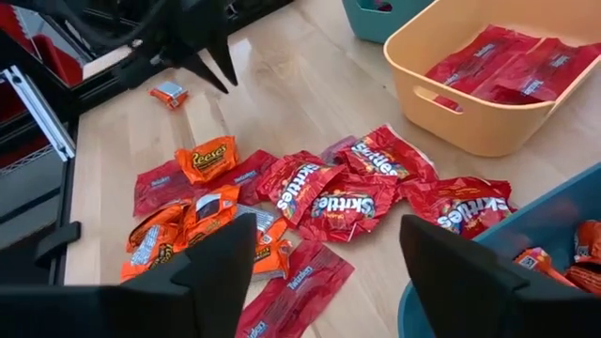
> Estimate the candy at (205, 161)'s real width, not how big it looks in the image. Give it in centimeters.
6.1
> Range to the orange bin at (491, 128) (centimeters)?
23.2
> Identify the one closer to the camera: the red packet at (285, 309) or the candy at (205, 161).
red packet
